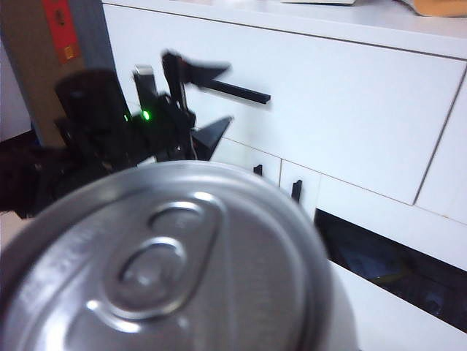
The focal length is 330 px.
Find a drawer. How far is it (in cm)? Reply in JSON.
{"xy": [355, 112], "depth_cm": 43.1}
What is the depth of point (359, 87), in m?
0.413
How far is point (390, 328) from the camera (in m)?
0.429
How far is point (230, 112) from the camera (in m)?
0.567
